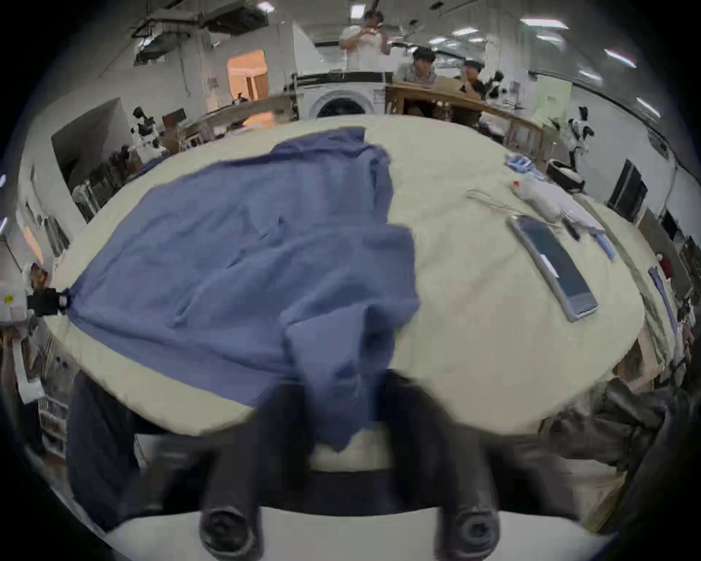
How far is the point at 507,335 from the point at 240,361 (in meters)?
0.189

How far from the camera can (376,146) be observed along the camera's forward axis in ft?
1.075

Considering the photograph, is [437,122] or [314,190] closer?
[314,190]

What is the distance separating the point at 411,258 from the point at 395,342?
0.260 ft

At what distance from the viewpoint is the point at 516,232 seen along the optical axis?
0.210 metres

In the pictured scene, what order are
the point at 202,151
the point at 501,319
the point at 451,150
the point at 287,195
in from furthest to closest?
the point at 202,151, the point at 451,150, the point at 287,195, the point at 501,319

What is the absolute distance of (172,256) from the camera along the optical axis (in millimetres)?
200

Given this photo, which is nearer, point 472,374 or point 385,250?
point 472,374

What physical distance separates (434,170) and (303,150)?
24.0 cm

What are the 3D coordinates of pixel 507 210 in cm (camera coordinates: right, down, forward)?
(23.9, -10.7, 24.5)

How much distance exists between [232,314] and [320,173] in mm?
240

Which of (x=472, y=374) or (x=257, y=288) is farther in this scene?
(x=257, y=288)

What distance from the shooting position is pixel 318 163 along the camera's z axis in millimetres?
318

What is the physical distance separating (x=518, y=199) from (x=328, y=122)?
28.81 inches

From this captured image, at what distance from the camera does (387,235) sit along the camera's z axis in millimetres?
179

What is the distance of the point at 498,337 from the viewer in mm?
133

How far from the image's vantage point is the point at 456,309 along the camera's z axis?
151 mm

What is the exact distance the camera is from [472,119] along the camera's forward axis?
156.1 centimetres

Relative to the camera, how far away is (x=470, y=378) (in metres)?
0.117

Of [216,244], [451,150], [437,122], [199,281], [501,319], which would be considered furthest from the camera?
[437,122]

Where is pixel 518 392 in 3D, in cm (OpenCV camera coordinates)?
(12.3, 8.2, 10.4)

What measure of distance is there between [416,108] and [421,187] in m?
2.057

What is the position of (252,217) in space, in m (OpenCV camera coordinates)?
(-0.118, -0.076, 0.226)
